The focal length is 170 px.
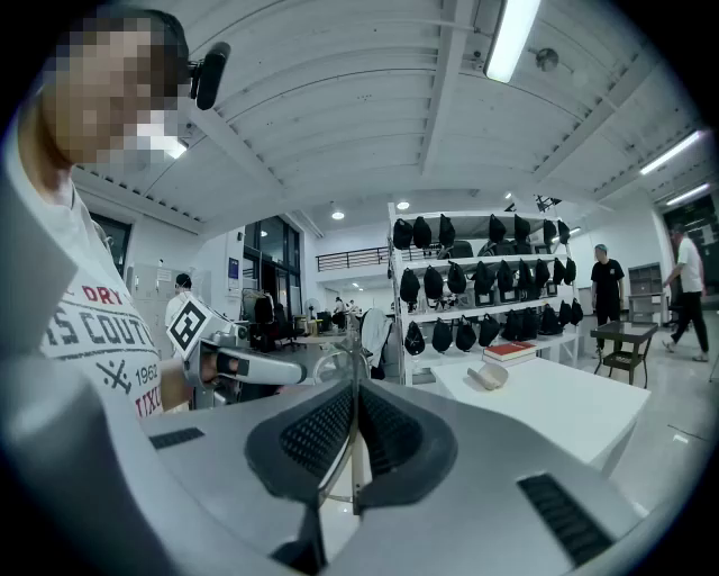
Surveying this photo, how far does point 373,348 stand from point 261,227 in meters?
4.746

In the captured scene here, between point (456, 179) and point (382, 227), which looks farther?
point (382, 227)

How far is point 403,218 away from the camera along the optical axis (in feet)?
4.244

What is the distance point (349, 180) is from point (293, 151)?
0.747m

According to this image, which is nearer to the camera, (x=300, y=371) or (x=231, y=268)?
(x=300, y=371)

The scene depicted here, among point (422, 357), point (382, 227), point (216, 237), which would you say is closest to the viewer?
point (422, 357)

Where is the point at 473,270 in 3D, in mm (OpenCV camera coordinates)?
(1249, -226, 1658)

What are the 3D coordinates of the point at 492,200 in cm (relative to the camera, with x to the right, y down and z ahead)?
(426.2, -290.1, 425.2)

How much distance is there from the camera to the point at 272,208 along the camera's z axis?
82.55 inches

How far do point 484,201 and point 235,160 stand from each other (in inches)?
246.38

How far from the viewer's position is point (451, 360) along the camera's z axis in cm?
117.5

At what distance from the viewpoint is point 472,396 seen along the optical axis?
19.56 inches

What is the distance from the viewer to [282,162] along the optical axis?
1561mm

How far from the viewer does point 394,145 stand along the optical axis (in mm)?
1517

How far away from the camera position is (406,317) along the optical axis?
4.055ft

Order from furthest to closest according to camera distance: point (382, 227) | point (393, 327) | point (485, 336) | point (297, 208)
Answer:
point (382, 227) > point (297, 208) > point (393, 327) > point (485, 336)

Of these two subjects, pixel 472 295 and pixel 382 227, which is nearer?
pixel 472 295

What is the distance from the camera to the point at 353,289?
6877 millimetres

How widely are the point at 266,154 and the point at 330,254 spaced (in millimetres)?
4983

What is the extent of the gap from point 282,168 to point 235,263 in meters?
2.403

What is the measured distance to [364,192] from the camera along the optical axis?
6.637ft

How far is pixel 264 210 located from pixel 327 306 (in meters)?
5.005

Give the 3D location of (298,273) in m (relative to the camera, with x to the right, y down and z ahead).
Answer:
(-2.309, -0.642, 6.130)
